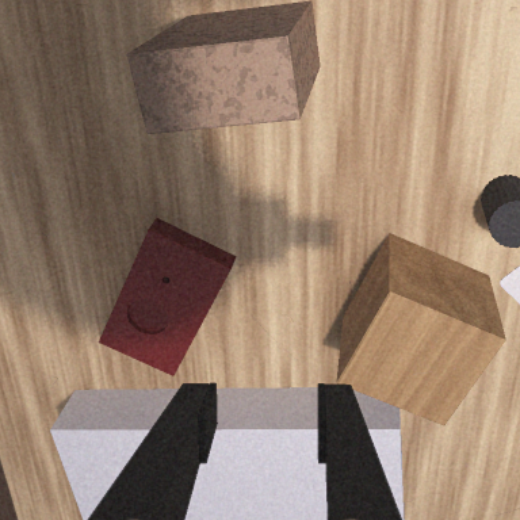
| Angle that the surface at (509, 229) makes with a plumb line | 90 degrees |
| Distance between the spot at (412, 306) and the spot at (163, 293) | 0.14 m |
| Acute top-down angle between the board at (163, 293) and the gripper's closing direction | 64 degrees |
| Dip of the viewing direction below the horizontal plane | 59 degrees |
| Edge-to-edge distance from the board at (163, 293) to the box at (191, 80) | 0.08 m |
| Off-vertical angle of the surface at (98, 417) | 0 degrees |
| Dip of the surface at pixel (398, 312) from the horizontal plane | 0 degrees |
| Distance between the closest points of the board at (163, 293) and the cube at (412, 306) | 0.07 m |
